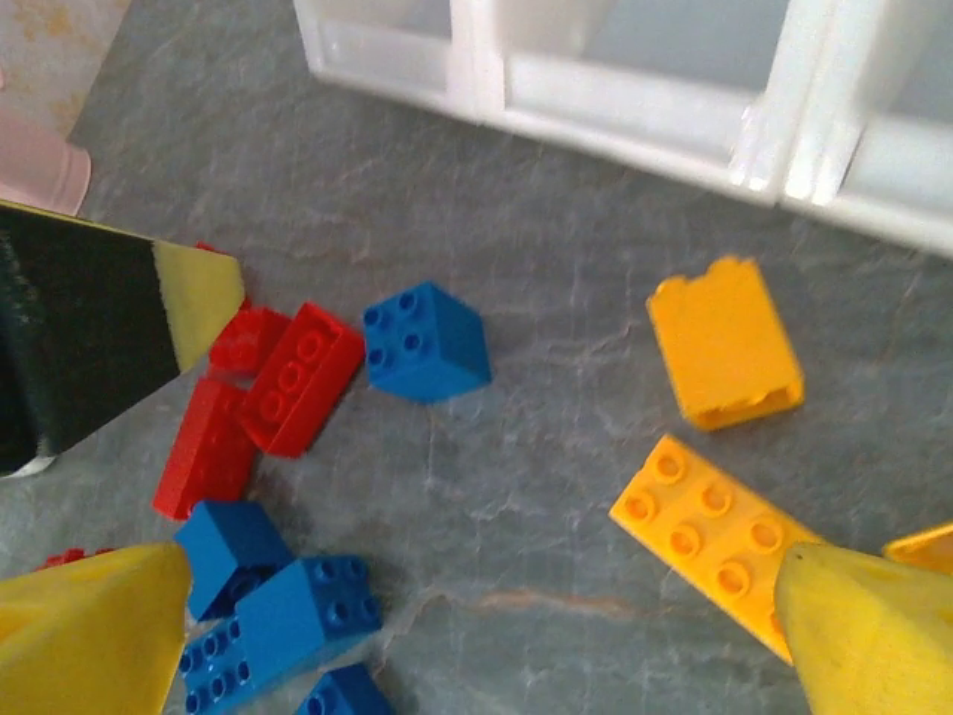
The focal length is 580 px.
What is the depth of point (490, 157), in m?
0.265
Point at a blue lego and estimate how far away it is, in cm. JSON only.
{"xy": [425, 338], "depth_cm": 20.3}
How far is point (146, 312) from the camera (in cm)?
14.7
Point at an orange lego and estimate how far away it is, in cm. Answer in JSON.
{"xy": [696, 517], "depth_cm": 17.4}
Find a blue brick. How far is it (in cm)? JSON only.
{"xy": [316, 609], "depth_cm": 20.6}
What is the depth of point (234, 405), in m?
0.270
